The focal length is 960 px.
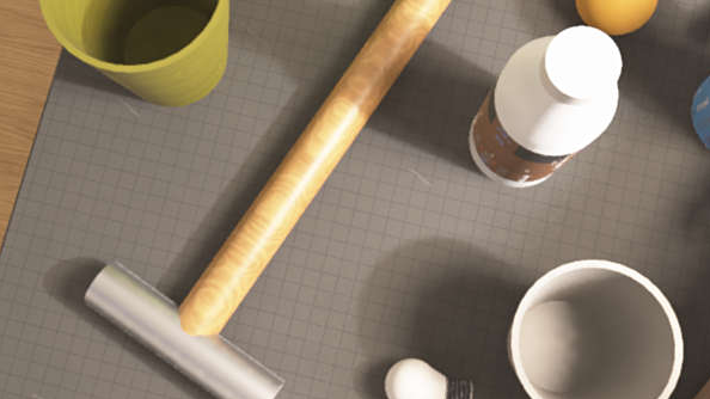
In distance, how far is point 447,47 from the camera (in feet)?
1.78

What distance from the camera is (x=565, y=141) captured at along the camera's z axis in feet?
1.40

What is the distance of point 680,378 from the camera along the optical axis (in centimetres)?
51.7

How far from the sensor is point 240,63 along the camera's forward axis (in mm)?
539

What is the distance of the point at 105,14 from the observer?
50.2 cm

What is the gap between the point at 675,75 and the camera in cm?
54.3

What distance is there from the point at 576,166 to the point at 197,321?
22.2cm

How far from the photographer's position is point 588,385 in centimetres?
50.9

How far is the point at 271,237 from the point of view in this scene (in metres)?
0.50

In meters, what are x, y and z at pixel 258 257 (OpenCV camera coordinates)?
(-0.050, 0.030, 0.499)

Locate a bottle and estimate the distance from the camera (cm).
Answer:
(546, 106), 41.3 cm

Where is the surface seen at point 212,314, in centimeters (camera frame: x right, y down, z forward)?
(-7.4, 5.9, 49.3)
